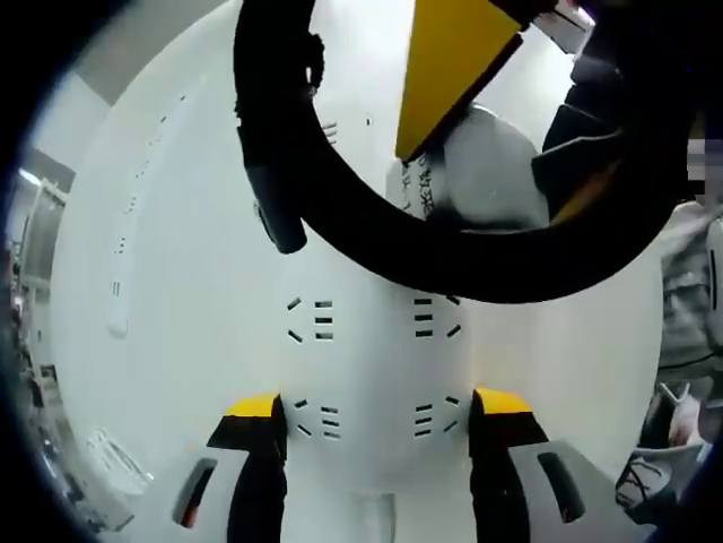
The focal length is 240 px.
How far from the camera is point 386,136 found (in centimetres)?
11.3

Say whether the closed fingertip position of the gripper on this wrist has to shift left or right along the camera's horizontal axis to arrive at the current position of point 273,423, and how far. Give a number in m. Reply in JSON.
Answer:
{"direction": "left", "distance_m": 0.037}

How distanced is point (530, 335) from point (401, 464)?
0.338 feet

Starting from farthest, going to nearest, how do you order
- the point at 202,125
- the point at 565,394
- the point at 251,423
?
the point at 202,125 > the point at 565,394 > the point at 251,423

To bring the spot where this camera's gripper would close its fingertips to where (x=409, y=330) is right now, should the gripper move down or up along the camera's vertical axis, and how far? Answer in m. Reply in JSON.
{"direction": "up", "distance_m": 0.033}

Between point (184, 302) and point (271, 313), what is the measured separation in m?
0.072

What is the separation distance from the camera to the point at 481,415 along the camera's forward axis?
0.080 m

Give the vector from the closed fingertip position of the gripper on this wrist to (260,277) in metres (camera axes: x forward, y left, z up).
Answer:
(0.001, 0.061, 0.055)

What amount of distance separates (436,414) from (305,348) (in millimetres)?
61

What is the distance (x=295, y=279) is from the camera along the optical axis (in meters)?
0.096

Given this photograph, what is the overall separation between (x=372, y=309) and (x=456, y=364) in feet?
0.139

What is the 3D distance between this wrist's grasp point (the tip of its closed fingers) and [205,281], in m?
0.118

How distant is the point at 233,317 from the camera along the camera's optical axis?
0.406 feet

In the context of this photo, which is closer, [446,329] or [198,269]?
[446,329]

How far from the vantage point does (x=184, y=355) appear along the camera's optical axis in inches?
4.78

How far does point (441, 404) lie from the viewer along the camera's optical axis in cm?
8.8

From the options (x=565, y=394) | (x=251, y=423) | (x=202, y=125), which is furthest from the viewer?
(x=202, y=125)

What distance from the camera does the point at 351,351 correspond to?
89 millimetres

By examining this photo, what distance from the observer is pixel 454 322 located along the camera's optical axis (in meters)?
0.092

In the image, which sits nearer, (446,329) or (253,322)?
(446,329)

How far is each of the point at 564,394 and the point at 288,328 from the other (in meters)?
0.181

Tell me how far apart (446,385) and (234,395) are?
0.122 metres

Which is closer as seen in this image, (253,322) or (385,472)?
(385,472)

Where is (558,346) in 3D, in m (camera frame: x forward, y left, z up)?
(0.119, -0.123, -0.041)

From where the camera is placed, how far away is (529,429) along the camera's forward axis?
65 millimetres

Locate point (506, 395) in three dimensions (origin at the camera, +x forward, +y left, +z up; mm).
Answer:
(88, -61, -50)

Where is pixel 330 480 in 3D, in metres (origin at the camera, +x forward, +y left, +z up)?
(0.086, 0.020, -0.094)
